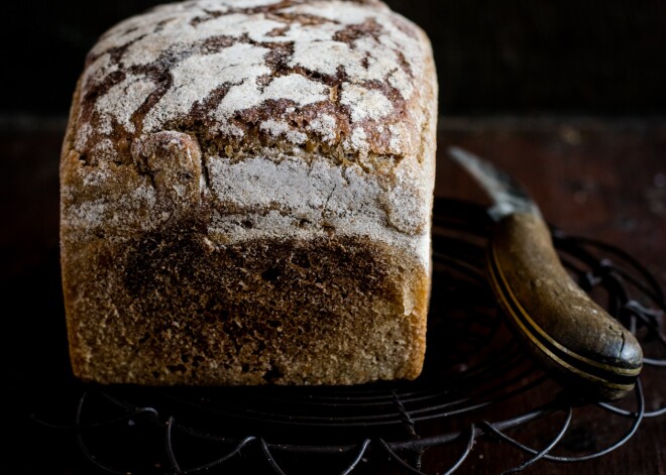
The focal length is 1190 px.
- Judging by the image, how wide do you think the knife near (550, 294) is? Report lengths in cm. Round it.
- Approximately 3cm.
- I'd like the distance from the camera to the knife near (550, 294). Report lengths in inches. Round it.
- Approximately 17in.
